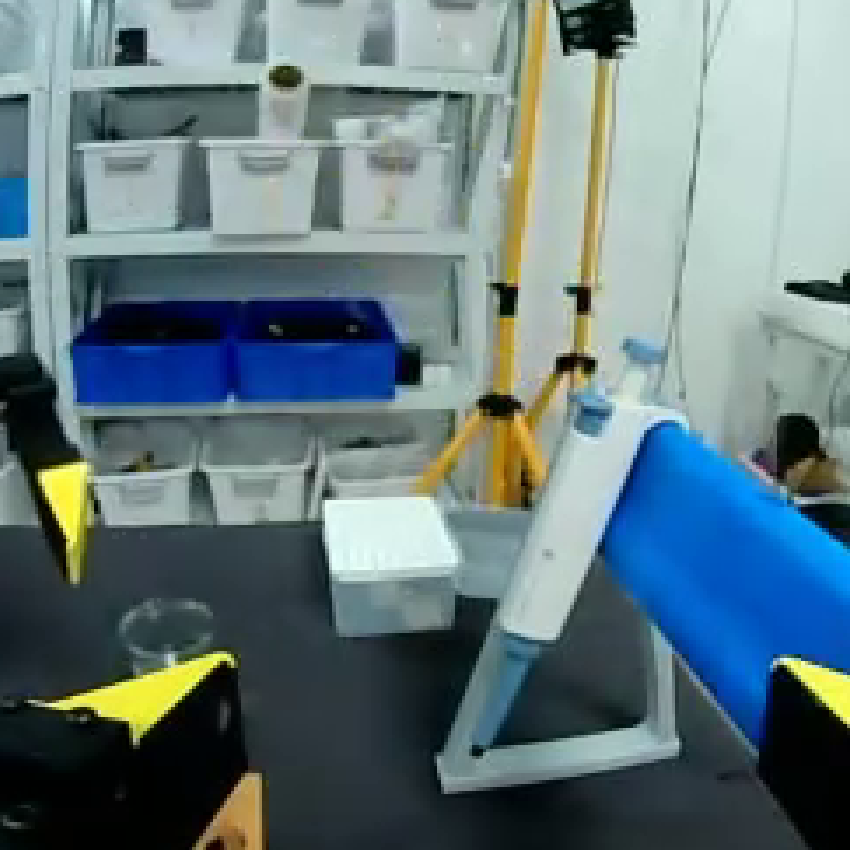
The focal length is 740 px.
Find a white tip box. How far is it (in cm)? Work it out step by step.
Position in the image: (393, 557)
Opposite edges: (328, 569), (461, 561)
Size in the image = sqrt((461 - 328)**2 + (569 - 561)**2) = 133 px
Real size ~ 10.7 cm
Distance = focal length * real size / size in the image = 740 * 10.7 / 133 = 59.5 cm
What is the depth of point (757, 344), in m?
2.844
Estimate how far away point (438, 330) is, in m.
2.472
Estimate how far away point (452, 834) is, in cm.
39.3
